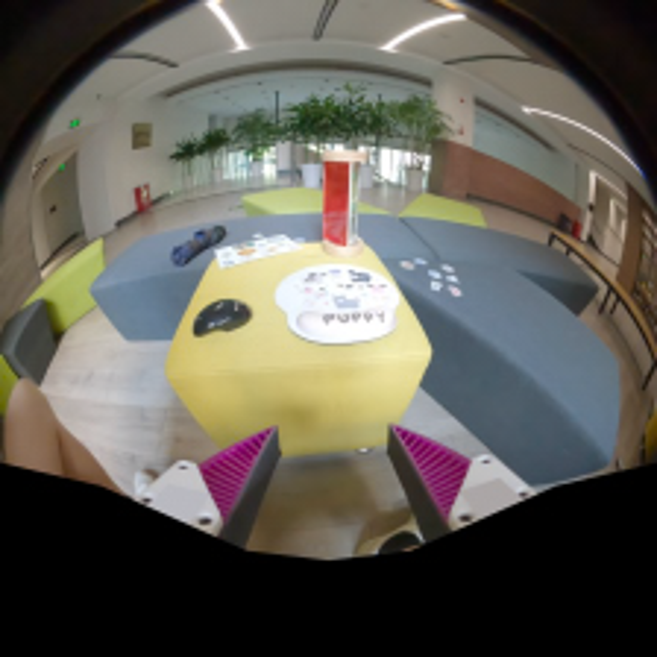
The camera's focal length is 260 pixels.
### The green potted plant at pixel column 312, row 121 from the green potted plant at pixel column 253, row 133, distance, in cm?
260.7

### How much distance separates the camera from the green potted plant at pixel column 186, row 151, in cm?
437.9

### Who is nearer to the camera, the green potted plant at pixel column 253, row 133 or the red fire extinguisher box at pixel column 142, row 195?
red fire extinguisher box

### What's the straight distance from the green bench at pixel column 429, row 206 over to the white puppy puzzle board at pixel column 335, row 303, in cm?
126.4

